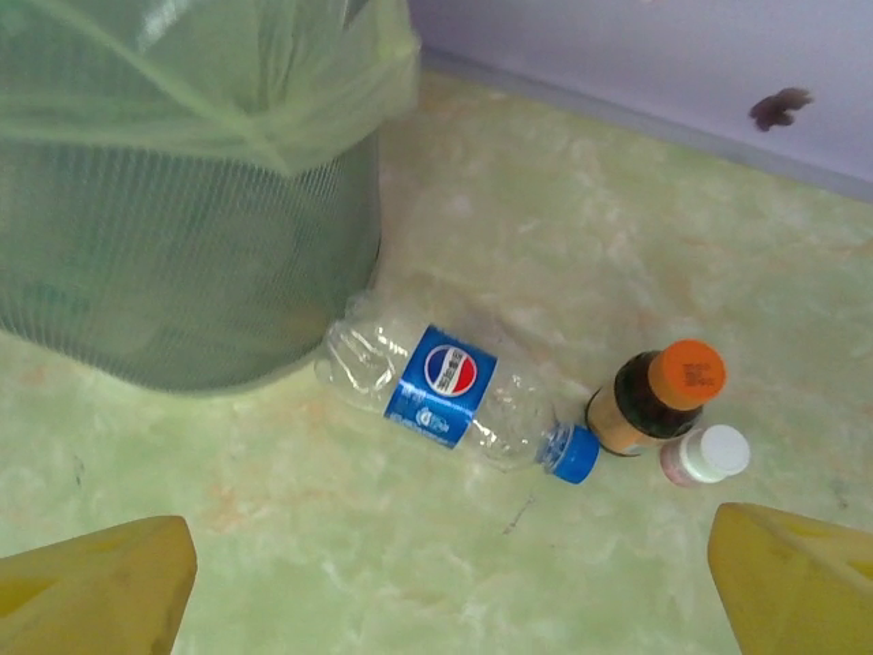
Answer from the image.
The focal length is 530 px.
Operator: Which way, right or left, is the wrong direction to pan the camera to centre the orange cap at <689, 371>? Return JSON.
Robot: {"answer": "left"}
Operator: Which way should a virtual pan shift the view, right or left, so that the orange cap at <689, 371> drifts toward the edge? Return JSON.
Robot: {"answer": "left"}
